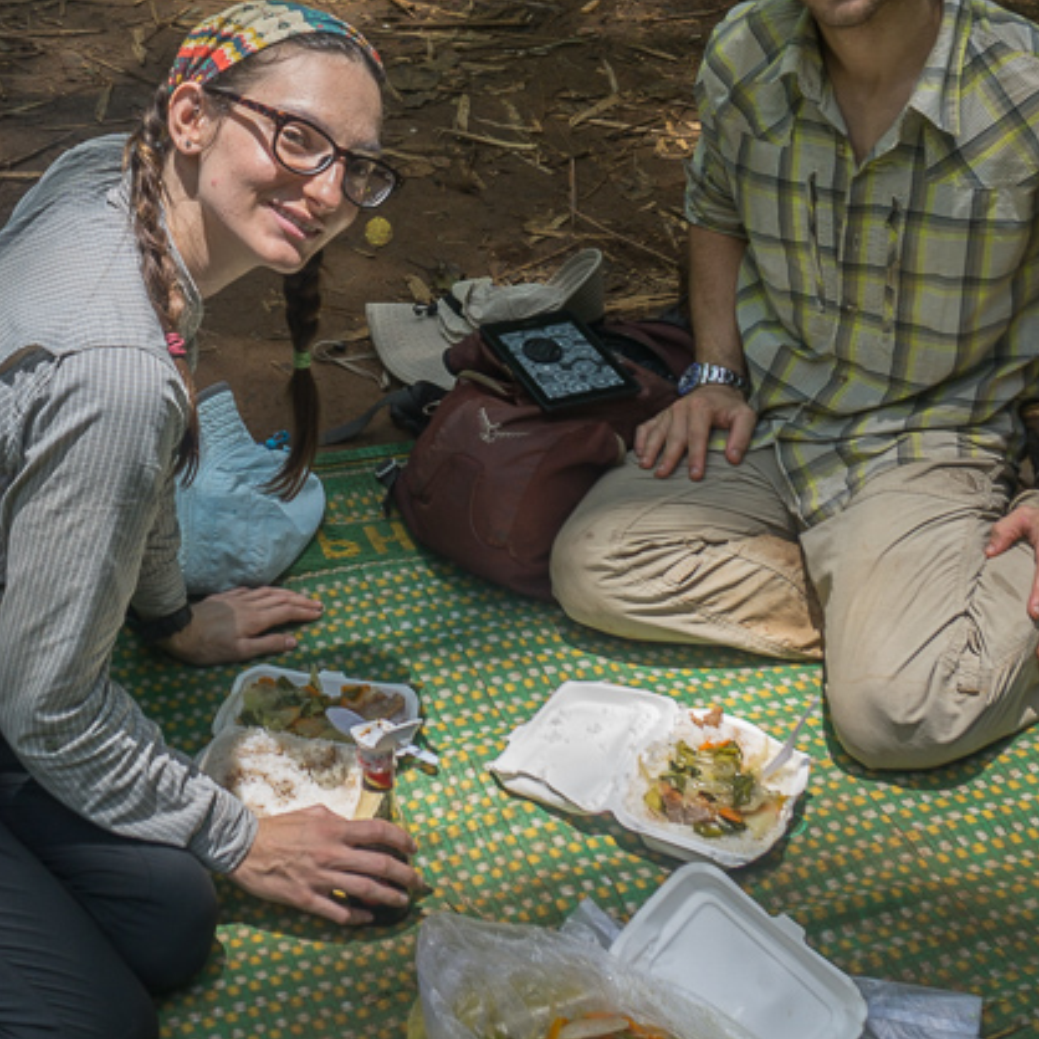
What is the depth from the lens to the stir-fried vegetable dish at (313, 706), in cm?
328.5
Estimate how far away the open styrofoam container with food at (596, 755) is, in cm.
330.9
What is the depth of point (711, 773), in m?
3.18
